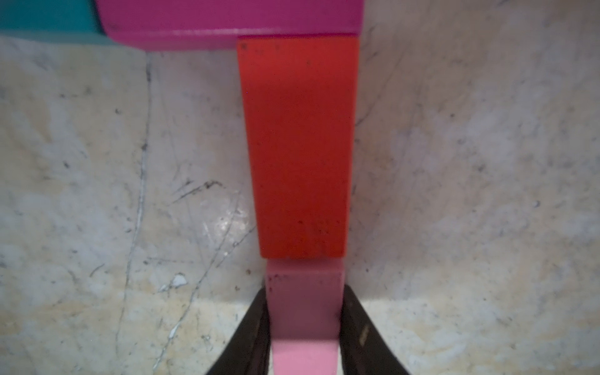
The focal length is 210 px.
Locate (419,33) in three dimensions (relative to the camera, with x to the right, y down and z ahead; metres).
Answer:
(0.036, -0.043, 0.064)

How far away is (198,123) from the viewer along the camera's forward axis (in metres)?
0.072

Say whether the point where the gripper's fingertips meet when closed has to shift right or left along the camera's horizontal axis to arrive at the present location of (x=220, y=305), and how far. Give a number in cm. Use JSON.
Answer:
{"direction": "left", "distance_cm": 3.9}

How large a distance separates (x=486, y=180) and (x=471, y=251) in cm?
3.0

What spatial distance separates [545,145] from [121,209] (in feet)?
0.529

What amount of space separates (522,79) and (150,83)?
0.398 ft

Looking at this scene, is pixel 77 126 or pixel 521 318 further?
pixel 521 318

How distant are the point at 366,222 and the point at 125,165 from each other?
94 mm

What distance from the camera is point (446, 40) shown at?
6.5 cm

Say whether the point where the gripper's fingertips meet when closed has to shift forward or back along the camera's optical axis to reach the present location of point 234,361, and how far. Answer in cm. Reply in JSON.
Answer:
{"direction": "back", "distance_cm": 3.7}

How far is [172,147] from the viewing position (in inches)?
2.95

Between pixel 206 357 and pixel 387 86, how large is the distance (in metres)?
0.146

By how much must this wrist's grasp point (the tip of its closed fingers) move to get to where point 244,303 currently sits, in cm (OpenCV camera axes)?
(-2.7, 0.2, 0.5)

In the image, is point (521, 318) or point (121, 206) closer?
point (121, 206)

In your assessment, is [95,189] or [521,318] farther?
[521,318]

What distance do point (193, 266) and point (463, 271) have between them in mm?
120

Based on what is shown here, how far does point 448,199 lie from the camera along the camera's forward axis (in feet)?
0.271

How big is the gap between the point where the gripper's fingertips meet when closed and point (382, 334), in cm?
4.8

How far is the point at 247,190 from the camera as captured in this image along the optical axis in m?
0.081

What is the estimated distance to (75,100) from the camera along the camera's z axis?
0.070 m

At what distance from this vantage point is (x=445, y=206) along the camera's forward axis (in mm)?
84

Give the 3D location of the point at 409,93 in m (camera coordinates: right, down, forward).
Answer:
(0.036, -0.028, 0.070)

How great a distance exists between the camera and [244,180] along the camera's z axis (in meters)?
0.080

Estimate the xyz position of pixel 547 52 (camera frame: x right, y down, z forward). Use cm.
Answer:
(7.8, -3.9, 6.6)

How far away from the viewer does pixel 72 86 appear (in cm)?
6.8
